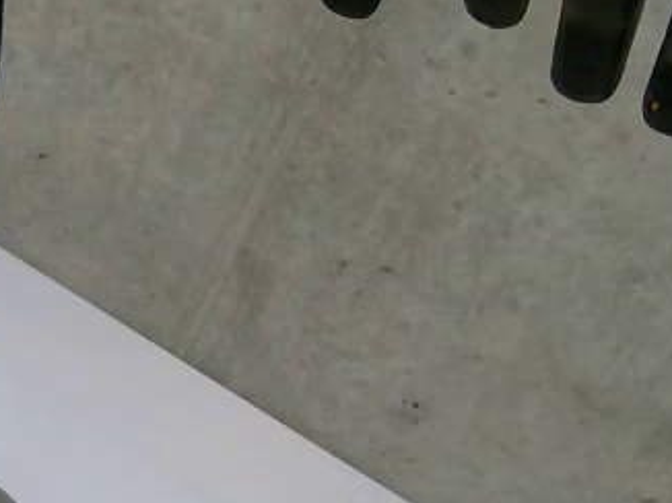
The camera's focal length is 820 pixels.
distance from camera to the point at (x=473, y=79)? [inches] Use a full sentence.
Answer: The camera is separated from the point at (x=473, y=79) by 26.1 inches.
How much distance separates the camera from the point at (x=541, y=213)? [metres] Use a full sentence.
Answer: The range from the camera to the point at (x=541, y=213) is 0.652 metres.
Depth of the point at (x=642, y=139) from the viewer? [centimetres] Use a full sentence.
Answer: Looking through the camera, the point at (x=642, y=139) is about 62.8 centimetres away.
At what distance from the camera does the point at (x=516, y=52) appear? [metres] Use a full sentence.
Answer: The point at (x=516, y=52) appears at a camera distance of 0.651 metres.
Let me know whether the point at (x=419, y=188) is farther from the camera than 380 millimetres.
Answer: Yes.
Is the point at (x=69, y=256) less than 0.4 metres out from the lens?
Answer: No.
